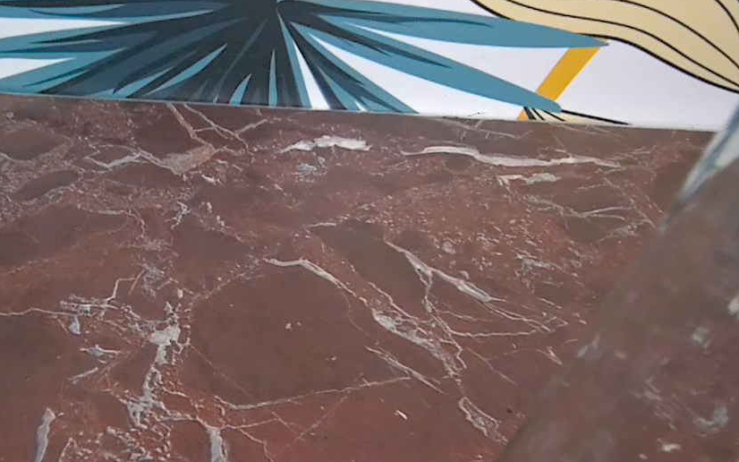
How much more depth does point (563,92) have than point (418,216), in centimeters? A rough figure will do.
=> 15 cm.
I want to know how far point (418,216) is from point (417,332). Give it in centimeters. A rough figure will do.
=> 8 cm.
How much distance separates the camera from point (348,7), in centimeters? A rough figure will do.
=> 43 cm.
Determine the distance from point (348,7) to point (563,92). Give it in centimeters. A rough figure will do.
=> 17 cm.
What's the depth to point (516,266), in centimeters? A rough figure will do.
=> 34 cm.
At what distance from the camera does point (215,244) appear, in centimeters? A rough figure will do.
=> 30 cm.
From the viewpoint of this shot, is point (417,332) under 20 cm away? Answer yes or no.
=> No.
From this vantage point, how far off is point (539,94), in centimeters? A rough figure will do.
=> 50 cm.
